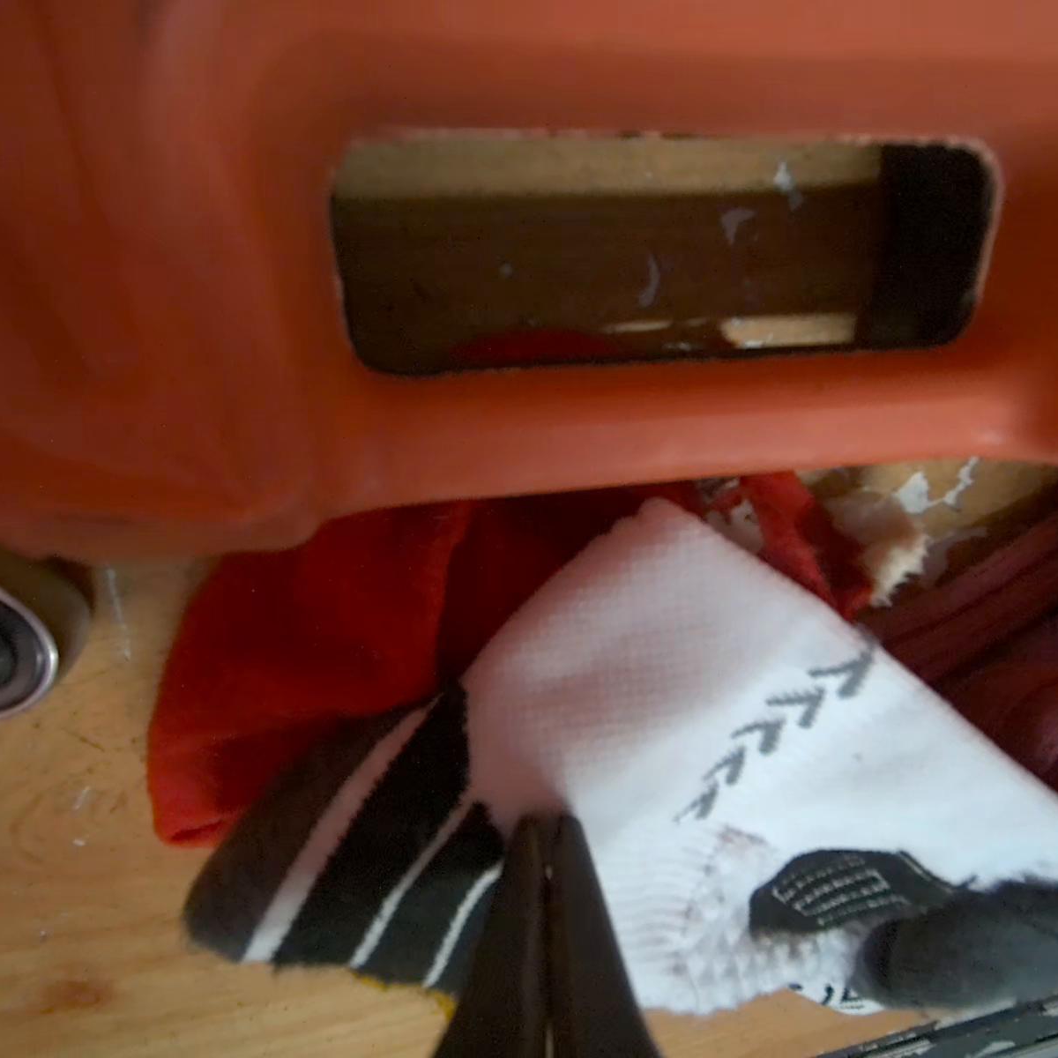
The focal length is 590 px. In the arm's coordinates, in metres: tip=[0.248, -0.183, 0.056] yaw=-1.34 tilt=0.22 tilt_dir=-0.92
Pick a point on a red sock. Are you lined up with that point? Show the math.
Red sock: pixel (309, 661)
Going straight down, the gripper lands at: (506, 683)
Offset right in the image ~ -0.035 m
Offset up in the image ~ 0.028 m
Image right, in the arm's axes = (cos(yaw), sin(yaw)) = (cos(-1.34), sin(-1.34)) = (0.229, -0.973)
Image up, in the arm's axes = (-sin(yaw), cos(yaw)) = (0.973, 0.229)
Move = offset right * image right + offset up * image up = -0.035 * (0.229, -0.973) + 0.028 * (0.973, 0.229) = (0.019, 0.040) m
Target = tip + move = (0.248, -0.183) + (0.019, 0.040) = (0.267, -0.143) m
Distance to move = sqrt(0.019**2 + 0.040**2) = 0.044 m
Lined up (within 0.02 m)? 0.044 >= 0.02, so no
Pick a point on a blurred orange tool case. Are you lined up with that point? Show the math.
Blurred orange tool case: pixel (144, 274)
Going straight down, the gripper lands at: (506, 683)
Offset right in the image ~ -0.034 m
Offset up in the image ~ 0.081 m
Image right, in the arm's axes = (cos(yaw), sin(yaw)) = (cos(-1.34), sin(-1.34)) = (0.229, -0.973)
Image up, in the arm's axes = (-sin(yaw), cos(yaw)) = (0.973, 0.229)
Move = offset right * image right + offset up * image up = -0.034 * (0.229, -0.973) + 0.081 * (0.973, 0.229) = (0.071, 0.052) m
Target = tip + move = (0.248, -0.183) + (0.071, 0.052) = (0.319, -0.131) m
Distance to move = sqrt(0.071**2 + 0.052**2) = 0.088 m
Lined up (within 0.02 m)? 0.088 >= 0.02, so no
